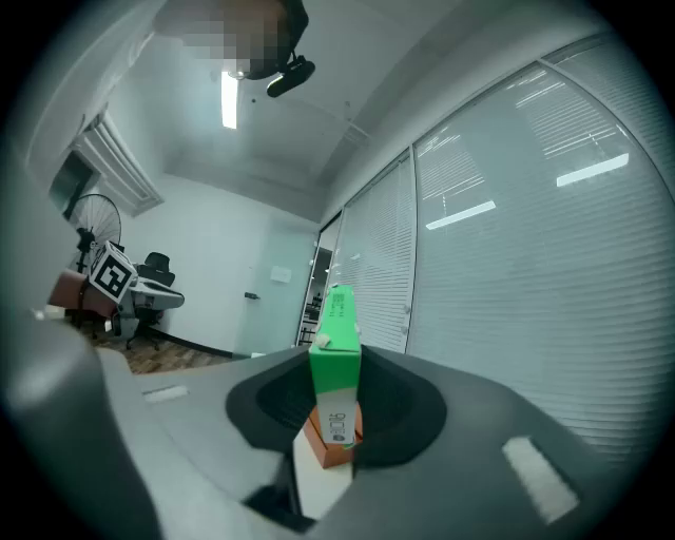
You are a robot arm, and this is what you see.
Prompt: Judge whether point 283,235 lies more than 1.4 meters away from the camera. Return a boolean.
Response: true

Prompt: Would you say point 382,214 sits under 0.7 meters away from the camera? Return a boolean.
Response: false

Prompt: How far into the scene is point 234,166, counting from the camera? Give it in meters. Digits only.
Response: 2.17

Prompt: camera distance: point 345,153 less than point 301,174? Return a boolean.
Response: true

Prompt: Say which is nearer to the lens: point 217,246 or point 443,353.
Response: point 443,353

